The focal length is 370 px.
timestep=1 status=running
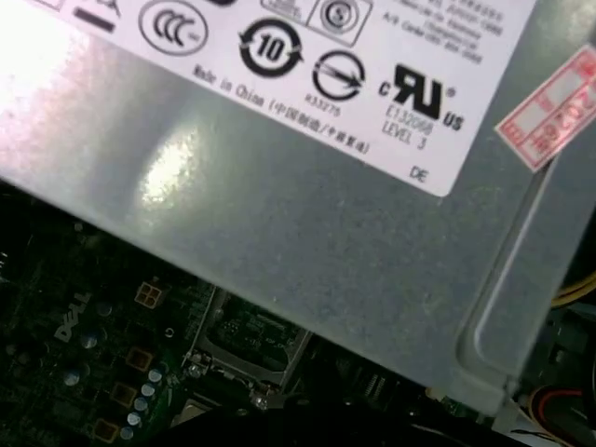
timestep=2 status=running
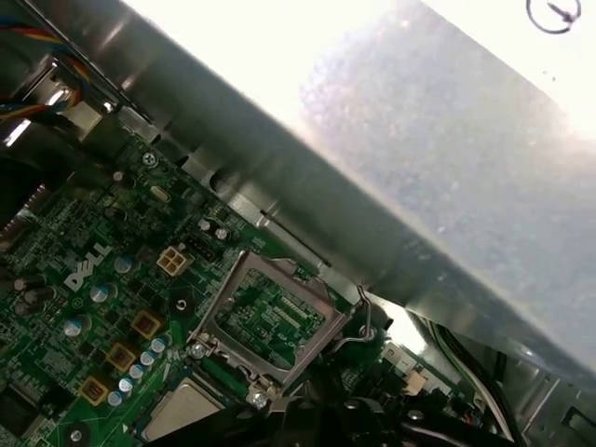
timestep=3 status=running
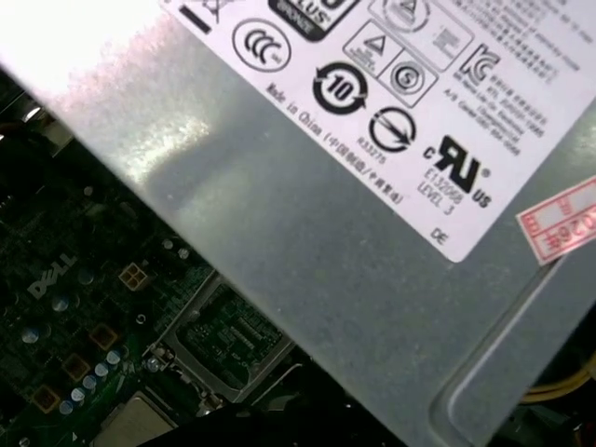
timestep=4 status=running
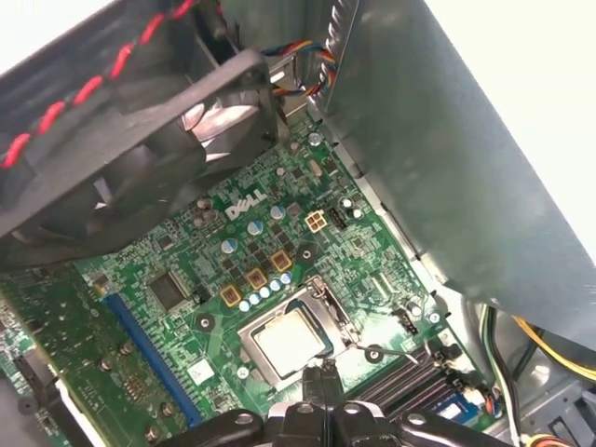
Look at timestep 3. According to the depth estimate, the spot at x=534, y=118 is 4.7 centimetres from the camera.
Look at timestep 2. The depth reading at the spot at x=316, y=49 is 3.6 centimetres.
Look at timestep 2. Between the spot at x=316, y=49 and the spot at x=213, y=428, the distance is 9.1 centimetres.
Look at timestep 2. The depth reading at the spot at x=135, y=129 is 18.2 centimetres.
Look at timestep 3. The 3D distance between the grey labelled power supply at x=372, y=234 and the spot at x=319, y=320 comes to 1.2 centimetres.
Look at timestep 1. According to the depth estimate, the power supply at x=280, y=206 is 4.1 centimetres from the camera.
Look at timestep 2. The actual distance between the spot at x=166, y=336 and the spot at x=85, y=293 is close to 4.4 centimetres.
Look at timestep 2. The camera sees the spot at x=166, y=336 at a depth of 17.1 centimetres.
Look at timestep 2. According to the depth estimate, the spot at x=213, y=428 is 9.2 centimetres from the camera.
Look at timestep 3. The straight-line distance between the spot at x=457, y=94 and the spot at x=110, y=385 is 19.1 centimetres.
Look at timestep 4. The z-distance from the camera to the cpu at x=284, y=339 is 22.4 centimetres.
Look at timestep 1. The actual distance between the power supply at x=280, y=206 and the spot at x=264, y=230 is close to 0.3 centimetres.
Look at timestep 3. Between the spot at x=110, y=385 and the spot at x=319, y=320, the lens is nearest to the spot at x=319, y=320.
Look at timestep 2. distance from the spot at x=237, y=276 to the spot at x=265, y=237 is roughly 2.3 centimetres
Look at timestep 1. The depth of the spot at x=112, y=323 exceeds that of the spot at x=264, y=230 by 13.9 centimetres.
